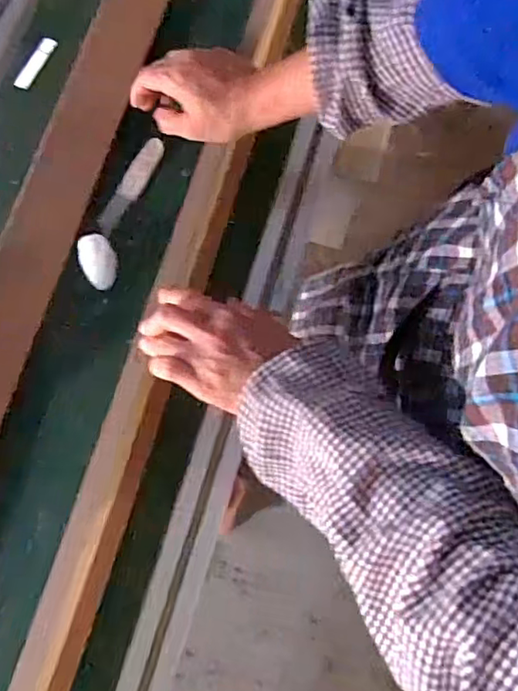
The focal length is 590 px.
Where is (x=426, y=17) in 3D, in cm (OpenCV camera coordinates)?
(10.5, -21.1, 36.6)

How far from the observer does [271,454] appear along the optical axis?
16.09 inches

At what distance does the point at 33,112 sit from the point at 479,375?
0.61 m

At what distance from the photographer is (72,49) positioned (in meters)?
0.64

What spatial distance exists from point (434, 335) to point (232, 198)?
0.23 meters

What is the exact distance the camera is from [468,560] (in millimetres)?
320

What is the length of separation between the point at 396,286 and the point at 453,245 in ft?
0.23

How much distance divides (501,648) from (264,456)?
0.549 ft

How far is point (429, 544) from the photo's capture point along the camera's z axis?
32.4 cm

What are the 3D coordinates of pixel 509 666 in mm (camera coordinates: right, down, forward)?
(111, 142, 297)

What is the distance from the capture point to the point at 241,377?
0.41 metres

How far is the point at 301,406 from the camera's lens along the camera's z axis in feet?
1.21

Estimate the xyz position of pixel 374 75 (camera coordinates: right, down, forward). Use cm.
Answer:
(7.8, -18.9, 39.8)

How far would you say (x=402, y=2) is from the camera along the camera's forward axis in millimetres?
372

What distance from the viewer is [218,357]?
404 millimetres

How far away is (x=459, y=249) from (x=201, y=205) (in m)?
0.24

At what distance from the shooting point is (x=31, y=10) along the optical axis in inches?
23.88

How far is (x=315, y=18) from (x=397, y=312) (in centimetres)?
23.0
